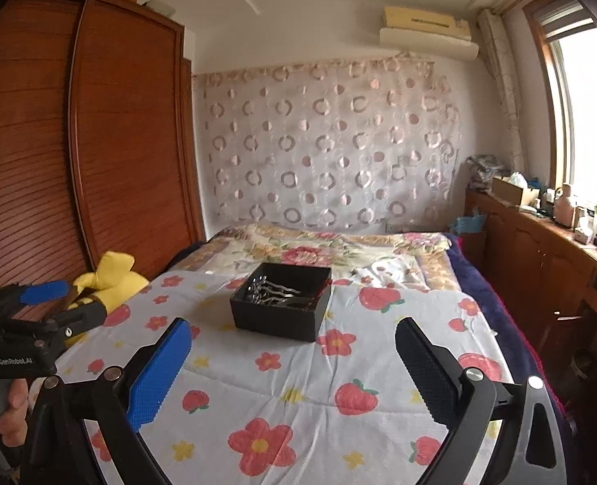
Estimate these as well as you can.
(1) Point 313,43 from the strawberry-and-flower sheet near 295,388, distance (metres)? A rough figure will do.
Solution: 2.3
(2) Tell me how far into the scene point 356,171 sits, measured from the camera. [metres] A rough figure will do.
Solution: 2.0
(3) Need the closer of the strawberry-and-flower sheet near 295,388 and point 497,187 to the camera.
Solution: strawberry-and-flower sheet near 295,388
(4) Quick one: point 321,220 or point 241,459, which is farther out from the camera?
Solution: point 321,220
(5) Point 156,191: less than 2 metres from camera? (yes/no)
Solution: Yes
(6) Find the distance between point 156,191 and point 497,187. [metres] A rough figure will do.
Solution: 2.1
